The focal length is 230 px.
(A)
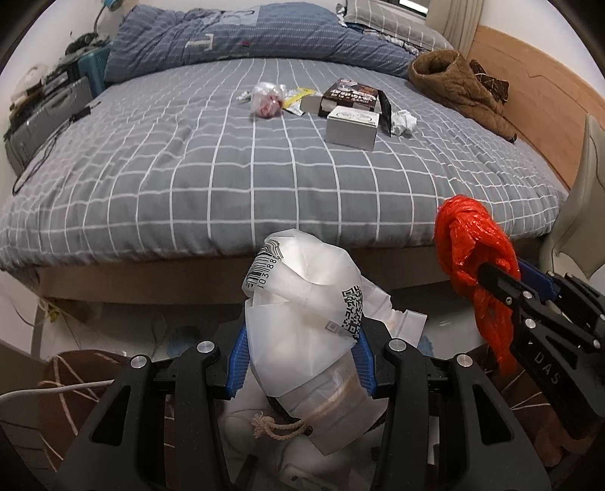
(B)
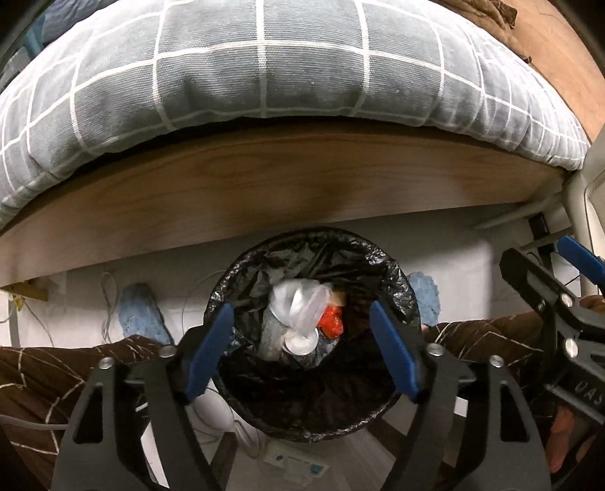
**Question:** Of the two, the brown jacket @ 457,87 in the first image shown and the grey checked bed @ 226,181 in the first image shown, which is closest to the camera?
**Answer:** The grey checked bed, by the look of it.

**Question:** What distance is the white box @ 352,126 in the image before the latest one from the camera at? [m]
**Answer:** Approximately 0.27 m.

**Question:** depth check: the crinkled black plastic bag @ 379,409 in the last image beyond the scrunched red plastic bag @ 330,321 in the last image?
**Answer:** no

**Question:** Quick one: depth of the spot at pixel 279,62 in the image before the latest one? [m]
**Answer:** That's 0.71 m.

